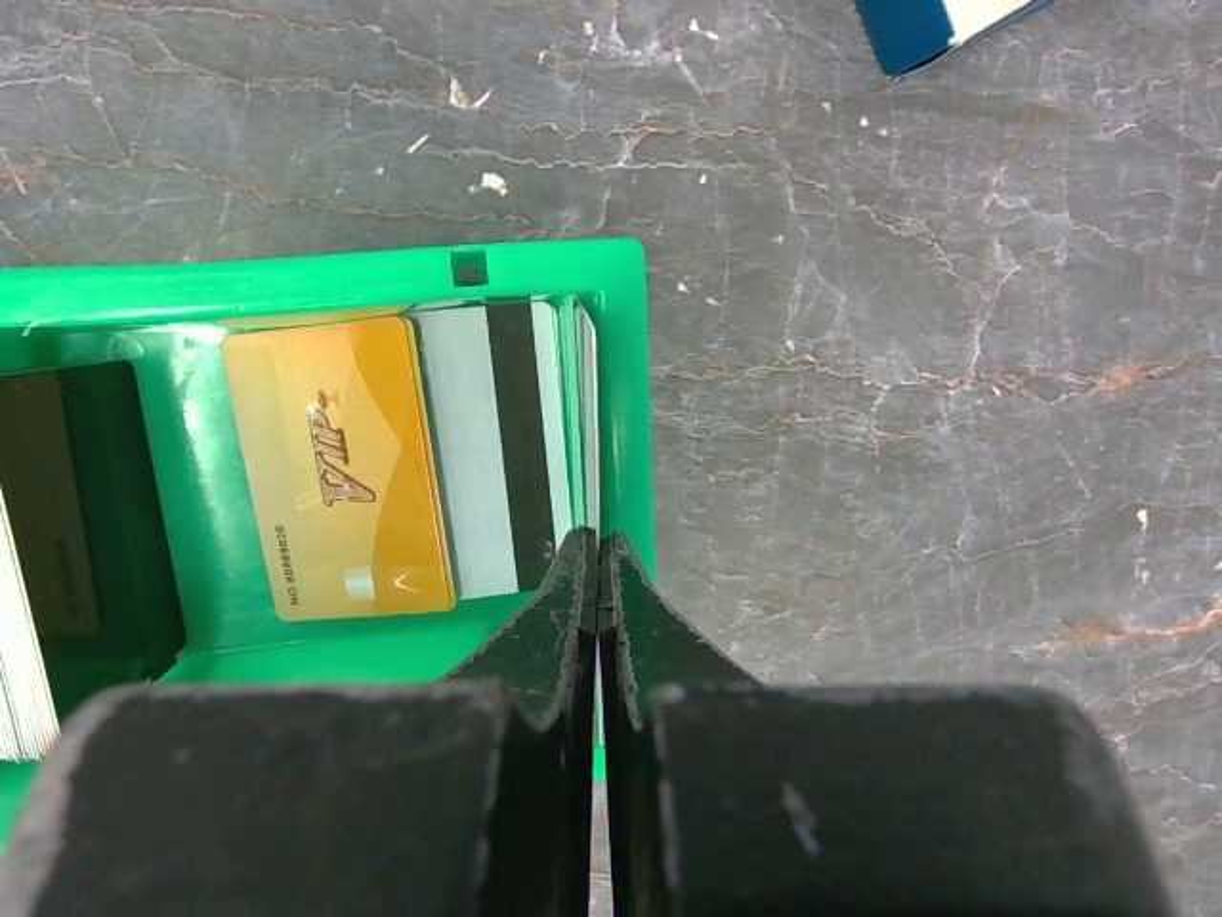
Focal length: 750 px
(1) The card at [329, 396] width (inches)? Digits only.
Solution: 2.0
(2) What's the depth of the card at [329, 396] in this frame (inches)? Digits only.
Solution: 7.6
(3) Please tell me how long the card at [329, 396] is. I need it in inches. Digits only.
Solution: 3.2
